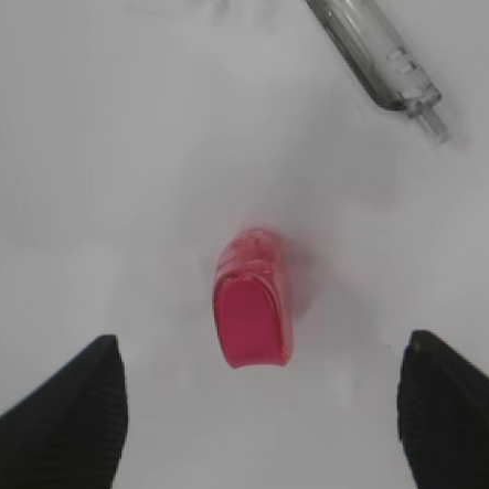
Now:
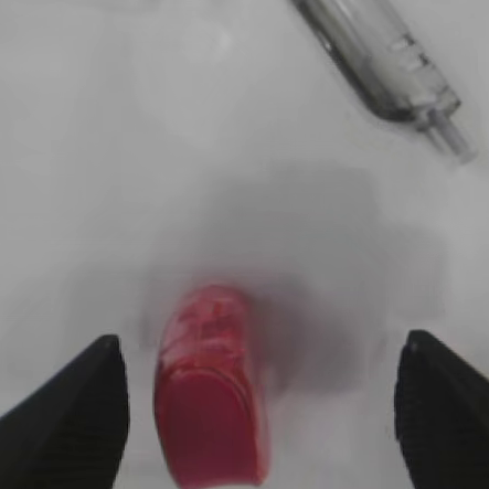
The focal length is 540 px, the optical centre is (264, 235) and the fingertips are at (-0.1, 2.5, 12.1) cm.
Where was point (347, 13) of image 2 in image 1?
[358, 31]
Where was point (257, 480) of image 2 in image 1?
[283, 362]
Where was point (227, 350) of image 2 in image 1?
[264, 267]
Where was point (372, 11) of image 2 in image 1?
[376, 29]
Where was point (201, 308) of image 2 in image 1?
[247, 241]
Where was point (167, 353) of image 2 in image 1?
[222, 268]
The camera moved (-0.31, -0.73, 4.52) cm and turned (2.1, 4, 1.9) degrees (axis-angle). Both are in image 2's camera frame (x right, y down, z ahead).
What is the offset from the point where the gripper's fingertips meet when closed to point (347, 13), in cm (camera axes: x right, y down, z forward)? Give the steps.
In image 1: (358, 31)
Lens distortion: small
With the camera's turn undone = (358, 31) rotated by (-2.1, -4, -1.9) degrees = (312, 53)
Disparity in y = 53 - 13 = 40 px
Pixels from centre = 53 - 235 = -182 px
Depth = (focal length · move down - pixels from centre · move ahead) / disparity = (540 · (-0.73) - (-182) · 4.52) / 40 = (-394.2 - (-822.64)) / 40 = 428.44 / 40 = 10.7 cm
Right of the camera = (x - centre x) · depth / focal length = (347 - 264) · 10.7 / 540 = 1.6 cm
Down from the camera = (y - centre y) · depth / focal length = (13 - 235) · 10.7 / 540 = -4.4 cm
Offset = (right, down, depth) - fingertips = (1.6, -4.4, 10.7) - (-0.1, 2.5, 12.1) = (1.7, -6.9, -1.4) cm
Between the fingers? no
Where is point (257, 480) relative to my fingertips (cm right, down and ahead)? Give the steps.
In image 1: (283, 362)
Lens distortion: small
With the camera's turn undone = (283, 362) rotated by (-2.1, -4, -1.9) degrees = (250, 383)
Disparity in y = 383 - 480 = -97 px
Pixels from centre = 383 - 235 = 148 px
Depth = (focal length · move down - pixels from centre · move ahead) / disparity = (540 · (-0.73) - 148 · 4.52) / (-97) = (-394.2 - 668.96) / (-97) = -1063.16 / (-97) = 11.0 cm
Right of the camera = (x - centre x) · depth / focal length = (257 - 264) · 11.0 / 540 = -0.1 cm
Down from the camera = (y - centre y) · depth / focal length = (480 - 235) · 11.0 / 540 = 5.0 cm
Offset = (right, down, depth) - fingertips = (-0.1, 5.0, 11.0) - (-0.1, 2.5, 12.1) = (0.0, 2.5, -1.1) cm
Between the fingers? maybe
